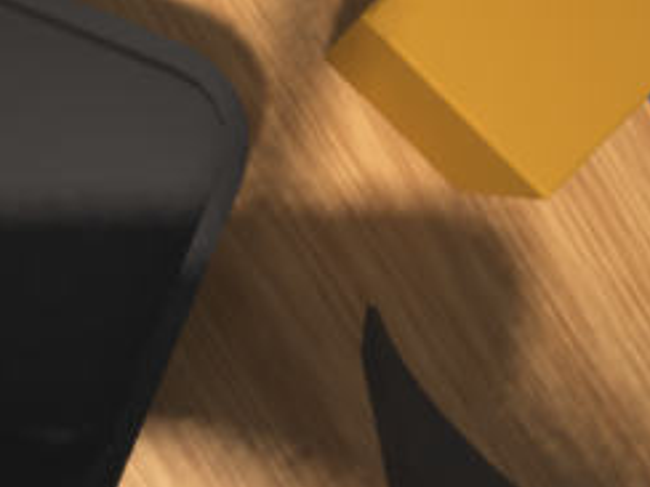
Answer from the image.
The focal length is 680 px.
Question: Can you tell how far the spot at pixel (384, 174) is from the camera?
Answer: 16.8 cm

Question: I'd like the distance from the camera to the block at (526, 27).
Answer: 12.1 cm

Question: Say the depth of the spot at pixel (203, 134).
Answer: 15.6 cm

Question: Range to the spot at pixel (440, 192)?
Answer: 17.0 cm

Question: From where this photo was taken, how far away is the spot at pixel (416, 176)?
Answer: 16.9 cm

